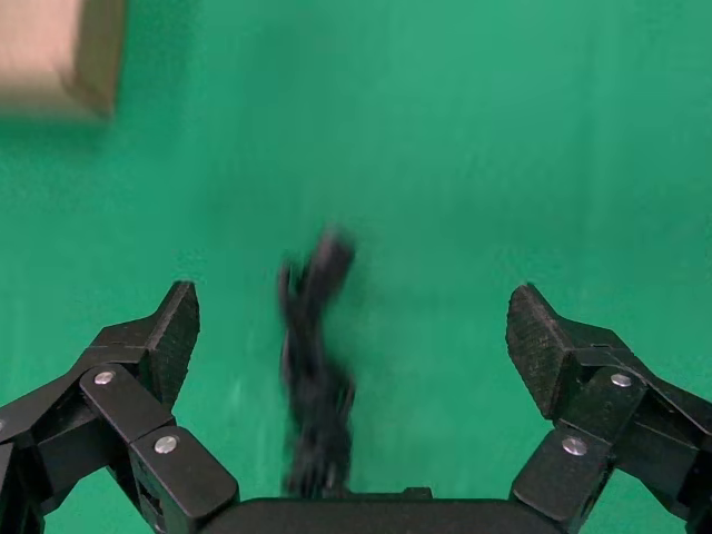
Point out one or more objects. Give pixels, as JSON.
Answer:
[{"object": "cord", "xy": [317, 379]}]

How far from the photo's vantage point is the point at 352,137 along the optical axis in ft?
0.927

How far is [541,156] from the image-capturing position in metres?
0.281

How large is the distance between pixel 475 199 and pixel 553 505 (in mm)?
223

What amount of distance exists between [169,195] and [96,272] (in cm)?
6.4

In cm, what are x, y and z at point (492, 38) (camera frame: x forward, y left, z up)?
(28.6, -7.8, 13.3)

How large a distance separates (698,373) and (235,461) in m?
0.259

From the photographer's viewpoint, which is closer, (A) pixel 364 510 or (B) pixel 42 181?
(A) pixel 364 510

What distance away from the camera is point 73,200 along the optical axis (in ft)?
0.923

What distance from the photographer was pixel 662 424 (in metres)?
0.104

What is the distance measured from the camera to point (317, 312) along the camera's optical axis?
0.269 metres

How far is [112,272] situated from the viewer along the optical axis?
27.9 centimetres

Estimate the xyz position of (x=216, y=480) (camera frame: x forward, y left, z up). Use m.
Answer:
(0.077, 0.023, -0.035)

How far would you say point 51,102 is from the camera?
0.876 feet

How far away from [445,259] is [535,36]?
14.0 centimetres

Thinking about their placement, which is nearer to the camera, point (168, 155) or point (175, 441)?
point (175, 441)

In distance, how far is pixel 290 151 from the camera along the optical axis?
0.282m

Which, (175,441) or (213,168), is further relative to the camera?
(213,168)
